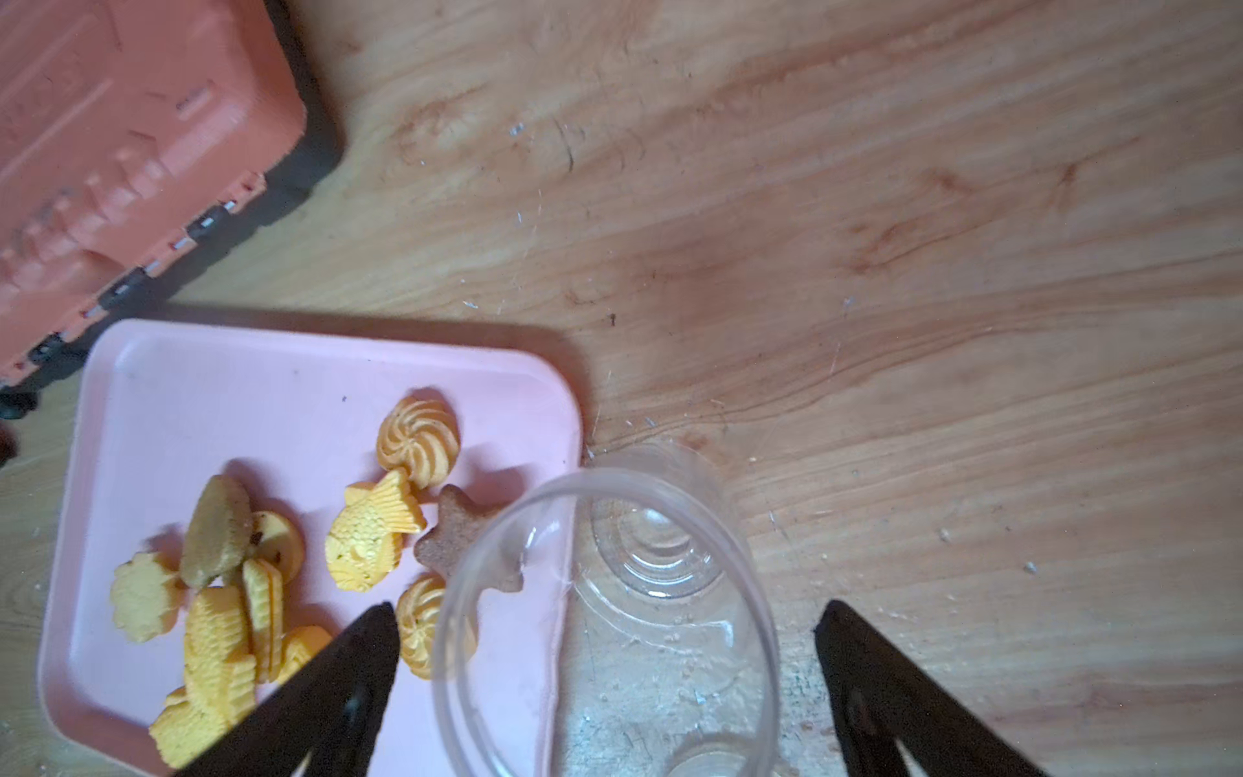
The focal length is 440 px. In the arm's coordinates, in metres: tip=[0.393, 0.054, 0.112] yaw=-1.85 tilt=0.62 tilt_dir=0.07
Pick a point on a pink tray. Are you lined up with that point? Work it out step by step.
Pink tray: at (269, 376)
Spot straight below the gripper: (663, 531)
Gap right in the image ≈ -0.215 m
Gap up in the image ≈ 0.066 m
Image right, in the arm's axes = (cos(yaw), sin(yaw)) = (cos(-1.85), sin(-1.85)) = (-0.276, -0.961)
Image up, in the arm's axes = (-sin(yaw), cos(yaw)) = (0.961, -0.276)
Move = gap right * image right + gap up * image up = -0.215 * (-0.276, -0.961) + 0.066 * (0.961, -0.276) = (0.123, 0.188) m
New position = tip + move = (0.393, 0.054) + (0.123, 0.188) = (0.516, 0.242) m
Length of the move = sqrt(0.123^2 + 0.188^2) = 0.225 m
Lined up (within 0.02 m)? 0.225 >= 0.02, so no
